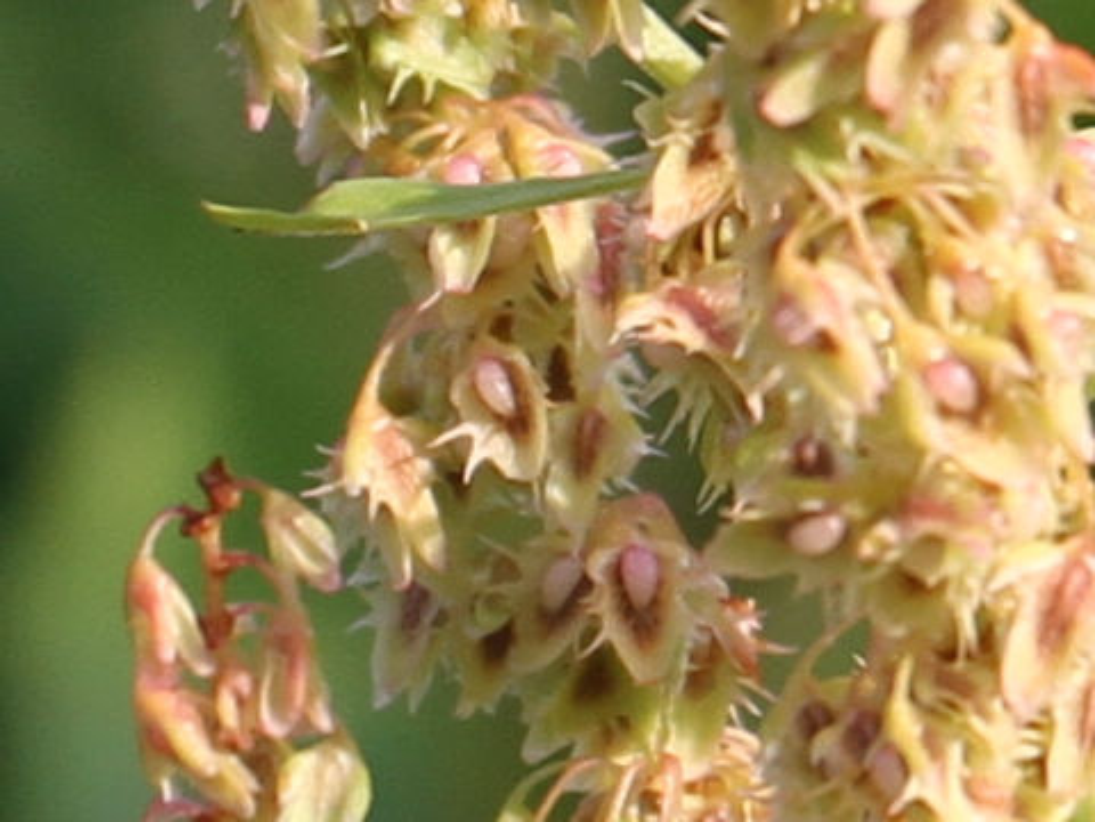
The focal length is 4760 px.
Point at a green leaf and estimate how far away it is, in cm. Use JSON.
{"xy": [418, 202], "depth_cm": 13.2}
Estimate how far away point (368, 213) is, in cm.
13.2
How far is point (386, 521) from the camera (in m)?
0.14
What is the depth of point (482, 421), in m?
0.13
